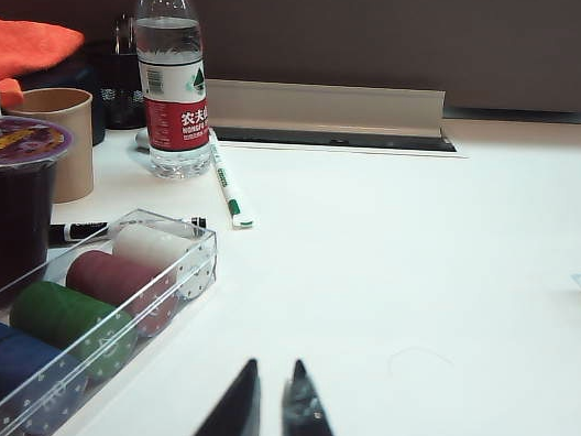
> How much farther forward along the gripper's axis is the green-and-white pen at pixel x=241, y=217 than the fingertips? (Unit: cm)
Something like 32.2 cm.
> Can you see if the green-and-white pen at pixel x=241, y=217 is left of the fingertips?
Yes
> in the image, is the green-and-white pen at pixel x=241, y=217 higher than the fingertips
Yes.
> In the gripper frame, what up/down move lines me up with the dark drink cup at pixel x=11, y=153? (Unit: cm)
The TCP, moving up or down in the tool frame to center on the dark drink cup at pixel x=11, y=153, needs to go 5.4 cm down.
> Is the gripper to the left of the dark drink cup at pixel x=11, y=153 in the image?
No
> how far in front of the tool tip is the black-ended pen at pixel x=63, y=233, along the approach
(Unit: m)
0.271 m forward.
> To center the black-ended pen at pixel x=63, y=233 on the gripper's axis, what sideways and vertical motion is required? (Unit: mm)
To line the gripper up with the black-ended pen at pixel x=63, y=233 in its own frame, it should move 206 mm to the left and 159 mm down.
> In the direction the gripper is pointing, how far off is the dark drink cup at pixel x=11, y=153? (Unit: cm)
Roughly 20.7 cm.
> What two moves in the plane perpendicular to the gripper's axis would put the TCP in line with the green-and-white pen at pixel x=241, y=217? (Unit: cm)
Go 6.9 cm to the left and 17.5 cm down.
